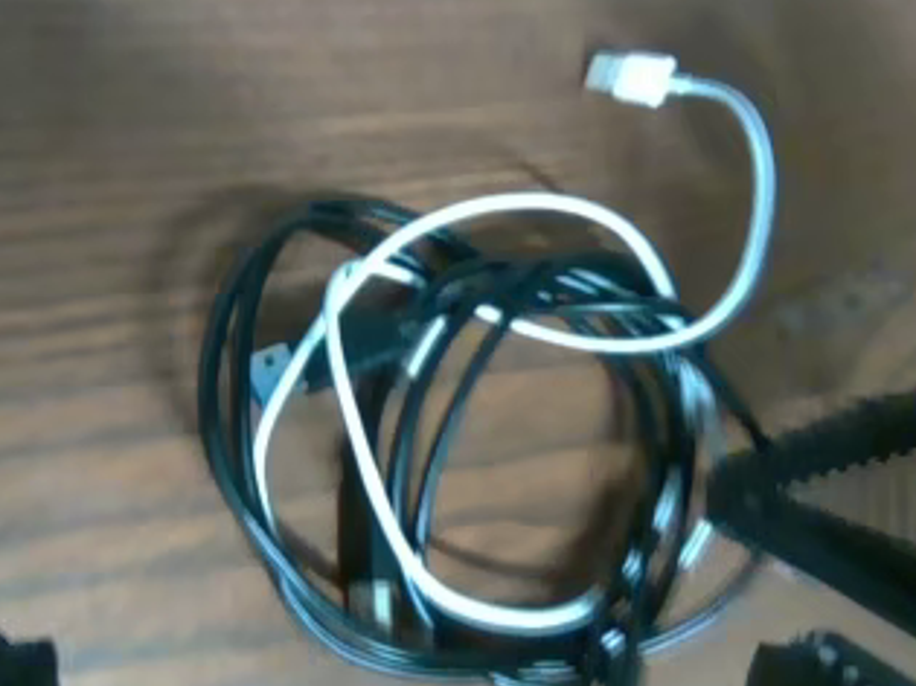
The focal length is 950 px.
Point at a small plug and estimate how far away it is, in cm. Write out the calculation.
Pixel: (629, 74)
Endpoints: (585, 79), (670, 79)
Size in the image = 670 - 585 = 85 px
Actual size ~ 2.8 cm
Distance from the camera = focal length * actual size / size in the image = 950 * 2.8 / 85 = 31.3 cm
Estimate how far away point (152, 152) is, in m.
0.225
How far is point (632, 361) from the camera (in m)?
0.291
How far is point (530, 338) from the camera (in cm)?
27.7
